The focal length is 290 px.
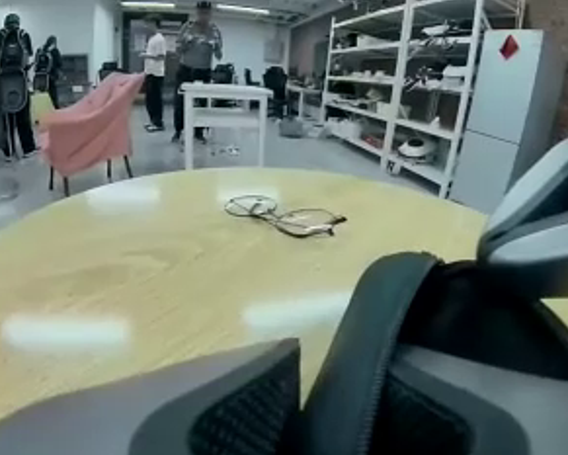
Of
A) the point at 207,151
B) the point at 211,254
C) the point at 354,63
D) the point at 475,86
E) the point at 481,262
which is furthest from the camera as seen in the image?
the point at 354,63

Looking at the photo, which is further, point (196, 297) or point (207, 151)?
point (207, 151)

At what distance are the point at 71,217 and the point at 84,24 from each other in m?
6.83

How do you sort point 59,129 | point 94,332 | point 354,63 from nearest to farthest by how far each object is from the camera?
point 94,332, point 59,129, point 354,63

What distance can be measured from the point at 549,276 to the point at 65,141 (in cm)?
220.2

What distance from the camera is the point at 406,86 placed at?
272.8 centimetres

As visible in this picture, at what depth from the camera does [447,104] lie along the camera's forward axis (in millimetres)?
2718

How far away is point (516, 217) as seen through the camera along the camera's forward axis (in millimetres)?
106

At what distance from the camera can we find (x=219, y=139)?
3869 millimetres

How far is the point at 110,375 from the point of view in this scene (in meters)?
0.14

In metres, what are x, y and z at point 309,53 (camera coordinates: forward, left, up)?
(5.359, -0.449, 3.531)

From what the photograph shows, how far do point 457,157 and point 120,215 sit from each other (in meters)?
2.76

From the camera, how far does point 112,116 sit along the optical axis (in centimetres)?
178.6

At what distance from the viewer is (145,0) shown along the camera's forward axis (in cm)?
499.9

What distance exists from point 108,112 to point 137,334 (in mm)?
2083

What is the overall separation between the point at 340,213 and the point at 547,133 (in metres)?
2.65

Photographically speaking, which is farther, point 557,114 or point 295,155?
point 295,155

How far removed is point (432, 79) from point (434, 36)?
17.37 inches

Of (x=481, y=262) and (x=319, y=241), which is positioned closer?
(x=481, y=262)

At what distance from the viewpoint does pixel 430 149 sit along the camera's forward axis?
2.79m

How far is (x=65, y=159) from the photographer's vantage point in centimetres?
167.2

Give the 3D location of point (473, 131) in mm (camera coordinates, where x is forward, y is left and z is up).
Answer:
(2045, -1558, 779)

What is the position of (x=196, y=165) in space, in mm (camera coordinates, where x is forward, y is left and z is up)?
(2902, 893, 617)
